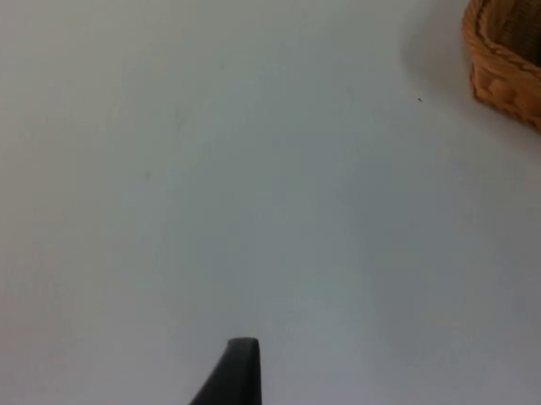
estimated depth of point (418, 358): 36.5 cm
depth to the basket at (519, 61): 38.3 cm
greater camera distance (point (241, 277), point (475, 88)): point (475, 88)
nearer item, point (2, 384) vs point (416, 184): point (2, 384)
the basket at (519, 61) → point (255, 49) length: 19.4 cm
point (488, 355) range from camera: 36.8 cm
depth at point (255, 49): 45.8 cm
